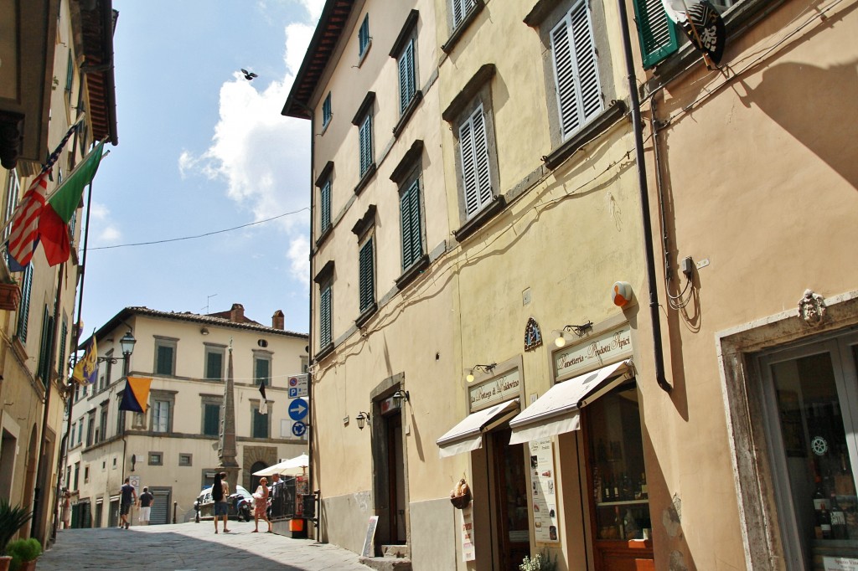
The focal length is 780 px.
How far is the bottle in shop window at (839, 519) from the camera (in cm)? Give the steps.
Edges: (841, 493), (840, 539)
Actual size: about 32.8 cm
Size in pixels = sqrt((841 - 840)^2 + (539 - 493)^2) = 46 px
Depth = focal length * actual size / size in pixels = 780 * 32.8 / 46 = 556.2 cm
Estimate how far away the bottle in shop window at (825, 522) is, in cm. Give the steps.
Edges: (822, 499), (825, 536)
Actual size: about 26.9 cm
Size in pixels = sqrt((825 - 822)^2 + (536 - 499)^2) = 37 px
Depth = focal length * actual size / size in pixels = 780 * 26.9 / 37 = 567.1 cm
